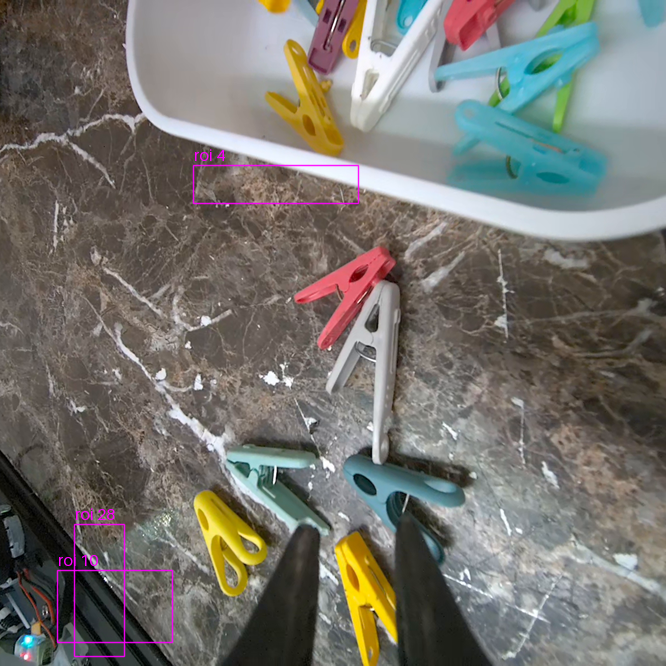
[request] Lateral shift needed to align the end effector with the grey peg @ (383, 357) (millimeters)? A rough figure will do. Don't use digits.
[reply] right by twelve millimetres
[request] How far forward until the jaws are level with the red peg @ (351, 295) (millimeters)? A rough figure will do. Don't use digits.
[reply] one hundred four millimetres
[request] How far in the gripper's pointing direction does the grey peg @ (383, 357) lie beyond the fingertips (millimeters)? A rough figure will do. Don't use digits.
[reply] eighty-four millimetres
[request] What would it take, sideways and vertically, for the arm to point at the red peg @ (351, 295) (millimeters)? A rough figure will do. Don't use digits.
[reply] left by three millimetres, up by twenty-two millimetres
